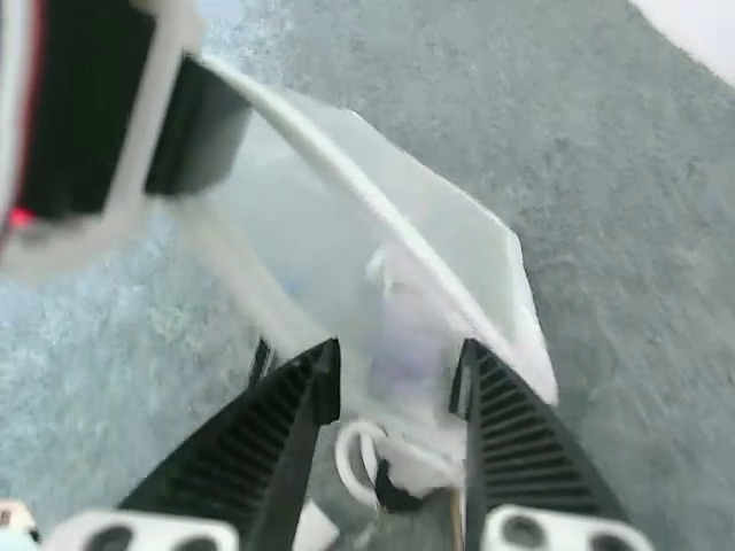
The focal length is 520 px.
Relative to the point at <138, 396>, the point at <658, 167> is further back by 56mm.
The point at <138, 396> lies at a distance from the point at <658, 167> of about 319mm.
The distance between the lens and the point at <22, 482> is 242mm.
